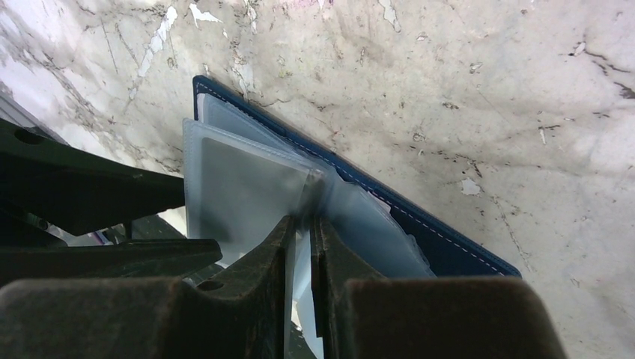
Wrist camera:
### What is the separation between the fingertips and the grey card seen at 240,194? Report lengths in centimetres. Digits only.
3.2

